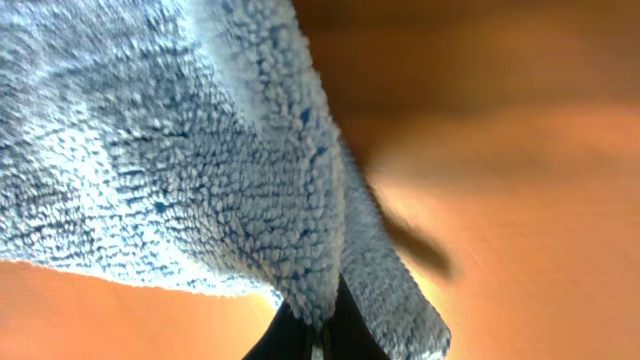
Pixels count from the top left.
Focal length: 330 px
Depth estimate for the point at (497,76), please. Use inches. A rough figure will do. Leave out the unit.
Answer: 4
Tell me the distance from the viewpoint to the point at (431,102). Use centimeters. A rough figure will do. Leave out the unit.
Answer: 10
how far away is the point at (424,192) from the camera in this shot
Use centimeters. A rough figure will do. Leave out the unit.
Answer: 11
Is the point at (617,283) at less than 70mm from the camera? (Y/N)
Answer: N.
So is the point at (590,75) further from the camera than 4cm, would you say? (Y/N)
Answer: Y.
